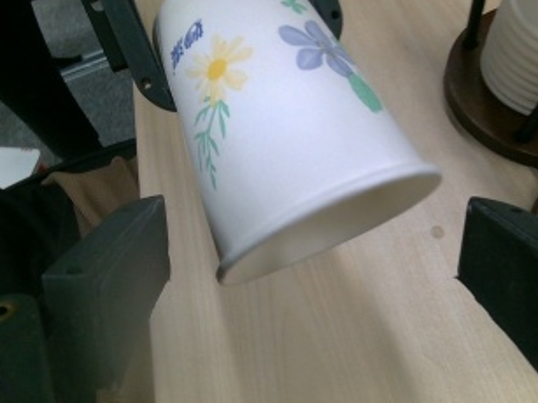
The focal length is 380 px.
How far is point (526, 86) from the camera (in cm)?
17.5
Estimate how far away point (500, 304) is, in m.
0.082
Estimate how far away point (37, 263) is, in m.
0.289
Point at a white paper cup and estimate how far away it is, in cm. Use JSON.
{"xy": [312, 170], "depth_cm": 7.6}
